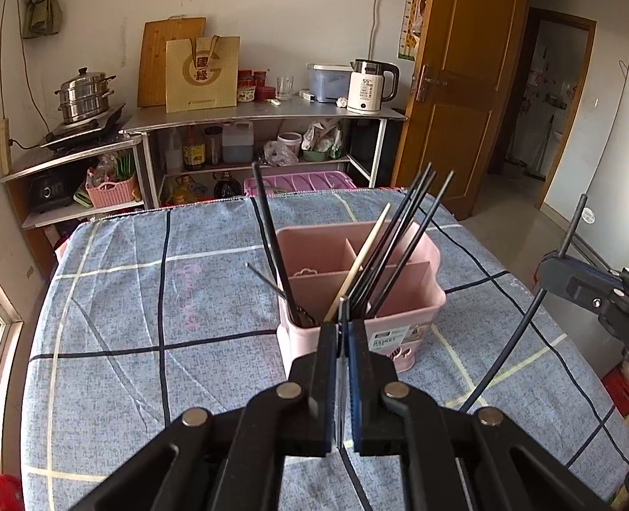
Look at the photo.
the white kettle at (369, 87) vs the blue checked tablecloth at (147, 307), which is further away The white kettle.
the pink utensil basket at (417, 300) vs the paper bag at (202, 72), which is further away The paper bag.
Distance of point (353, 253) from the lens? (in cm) Approx. 29.3 centimetres.
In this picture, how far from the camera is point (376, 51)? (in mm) Approx. 1399 millimetres.
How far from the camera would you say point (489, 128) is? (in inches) Approx. 59.5 inches.
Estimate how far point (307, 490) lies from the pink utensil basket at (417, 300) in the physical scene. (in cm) Approx. 22.3 centimetres.
